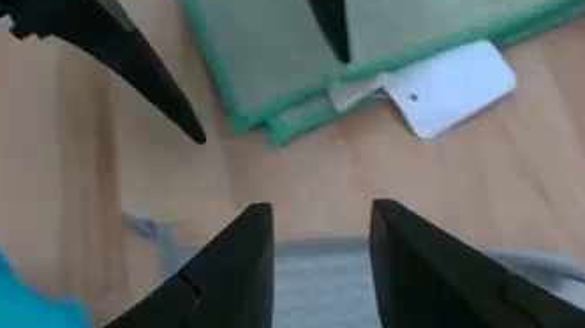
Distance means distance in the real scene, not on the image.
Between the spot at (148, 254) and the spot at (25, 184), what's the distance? roughly 6.3 centimetres
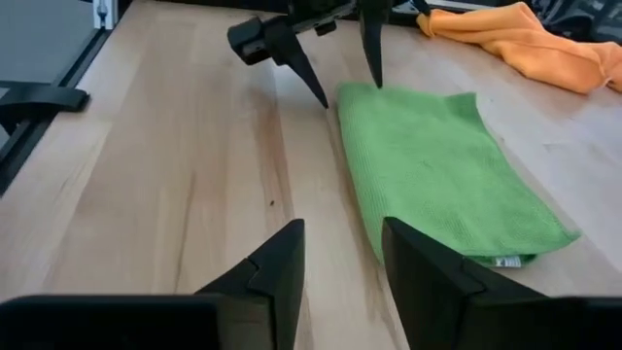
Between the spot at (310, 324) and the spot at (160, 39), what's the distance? roughly 36.6 centimetres
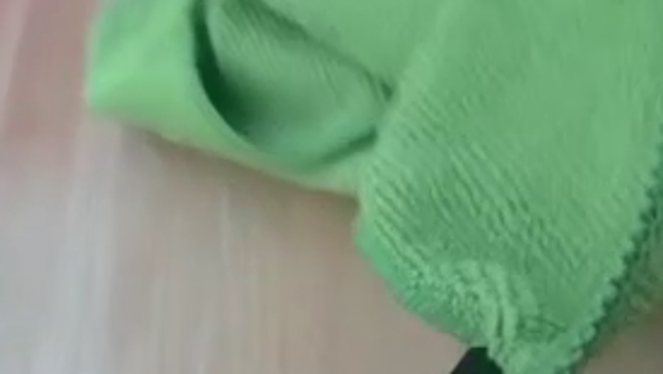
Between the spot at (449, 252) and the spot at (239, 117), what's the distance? roughly 9.5 centimetres
